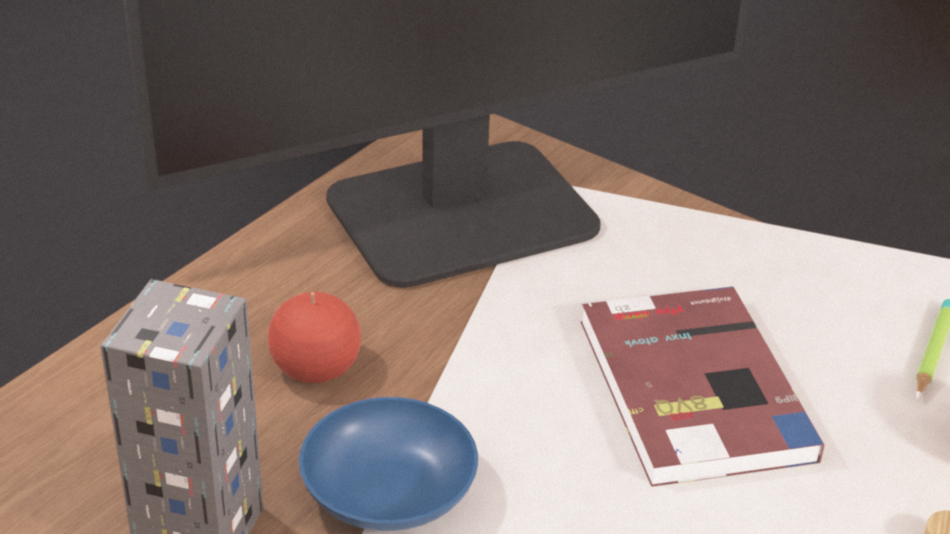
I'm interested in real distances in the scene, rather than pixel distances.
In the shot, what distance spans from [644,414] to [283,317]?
290 millimetres

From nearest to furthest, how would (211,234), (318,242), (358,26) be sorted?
1. (358,26)
2. (318,242)
3. (211,234)

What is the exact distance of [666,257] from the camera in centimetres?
135.6

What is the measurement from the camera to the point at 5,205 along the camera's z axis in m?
2.713

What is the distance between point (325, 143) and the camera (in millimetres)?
1284

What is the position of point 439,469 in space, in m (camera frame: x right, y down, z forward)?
(-0.027, 0.151, 1.127)

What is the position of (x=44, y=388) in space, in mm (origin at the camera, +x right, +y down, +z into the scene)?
(-342, 96, 1197)

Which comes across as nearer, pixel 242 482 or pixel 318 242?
pixel 242 482

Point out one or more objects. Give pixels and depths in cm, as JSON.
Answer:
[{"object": "marker", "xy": [934, 348], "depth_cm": 124.5}, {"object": "book", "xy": [698, 386], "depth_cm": 118.8}]

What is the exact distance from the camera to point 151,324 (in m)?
0.959

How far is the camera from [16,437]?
115.2cm

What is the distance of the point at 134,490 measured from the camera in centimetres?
101.5

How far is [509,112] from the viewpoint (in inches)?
118.71

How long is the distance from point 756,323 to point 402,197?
1.141ft

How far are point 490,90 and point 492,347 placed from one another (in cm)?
23.5

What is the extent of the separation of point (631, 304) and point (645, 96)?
1862mm

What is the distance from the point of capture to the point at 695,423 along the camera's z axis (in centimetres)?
115.3

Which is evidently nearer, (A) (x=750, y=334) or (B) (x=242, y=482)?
(B) (x=242, y=482)
